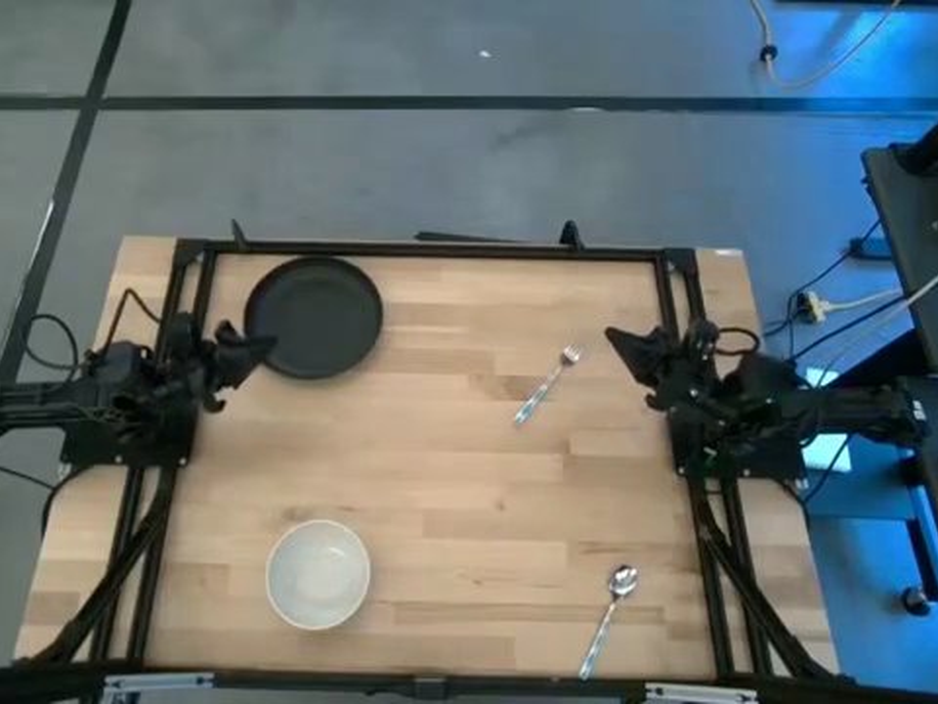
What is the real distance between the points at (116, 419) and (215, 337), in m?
0.18
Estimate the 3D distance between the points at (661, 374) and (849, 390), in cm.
29.1
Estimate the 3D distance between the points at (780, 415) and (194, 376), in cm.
77.9
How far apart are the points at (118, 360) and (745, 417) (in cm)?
84.0
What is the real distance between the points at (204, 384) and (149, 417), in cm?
20.1
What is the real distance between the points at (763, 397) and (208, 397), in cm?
69.7
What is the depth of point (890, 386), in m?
0.87
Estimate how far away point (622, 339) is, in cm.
84.9
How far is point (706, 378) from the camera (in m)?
0.83
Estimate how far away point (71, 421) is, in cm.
92.0
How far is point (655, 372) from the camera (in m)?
0.83
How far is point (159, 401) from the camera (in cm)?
85.3
